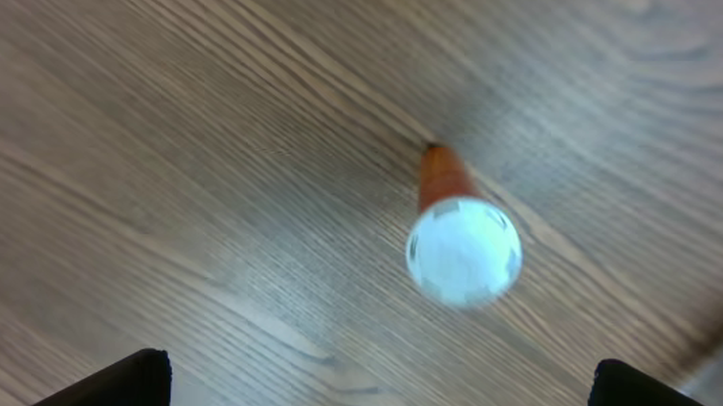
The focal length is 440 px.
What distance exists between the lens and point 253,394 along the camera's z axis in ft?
1.05

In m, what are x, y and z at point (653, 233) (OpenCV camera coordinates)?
(0.173, 0.018, 0.252)

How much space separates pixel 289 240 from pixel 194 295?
0.08m

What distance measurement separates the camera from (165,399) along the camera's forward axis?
95 mm

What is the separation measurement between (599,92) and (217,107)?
0.22m

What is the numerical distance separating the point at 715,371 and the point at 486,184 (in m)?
0.20

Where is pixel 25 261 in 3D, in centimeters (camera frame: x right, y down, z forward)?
(-23.6, 4.2, 31.5)

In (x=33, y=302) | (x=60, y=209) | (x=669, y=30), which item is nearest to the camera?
(x=669, y=30)

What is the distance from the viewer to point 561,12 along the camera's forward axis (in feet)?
0.75

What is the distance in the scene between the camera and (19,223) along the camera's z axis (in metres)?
0.31

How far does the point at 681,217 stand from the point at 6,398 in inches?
19.73

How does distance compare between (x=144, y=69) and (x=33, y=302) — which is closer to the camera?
(x=144, y=69)

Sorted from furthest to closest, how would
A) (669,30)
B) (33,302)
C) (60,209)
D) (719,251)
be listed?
(33,302), (60,209), (719,251), (669,30)

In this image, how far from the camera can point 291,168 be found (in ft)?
0.89

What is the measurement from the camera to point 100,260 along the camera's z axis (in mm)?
306

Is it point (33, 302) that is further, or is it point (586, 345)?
point (33, 302)

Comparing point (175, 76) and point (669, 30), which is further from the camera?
point (175, 76)

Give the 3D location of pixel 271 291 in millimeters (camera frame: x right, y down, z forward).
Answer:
(-60, 59, 295)

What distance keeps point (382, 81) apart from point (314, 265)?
0.401 ft

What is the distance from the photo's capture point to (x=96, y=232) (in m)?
0.30

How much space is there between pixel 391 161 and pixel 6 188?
259mm

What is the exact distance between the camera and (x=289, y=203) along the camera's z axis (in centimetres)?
27.7

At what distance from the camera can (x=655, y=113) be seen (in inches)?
9.26
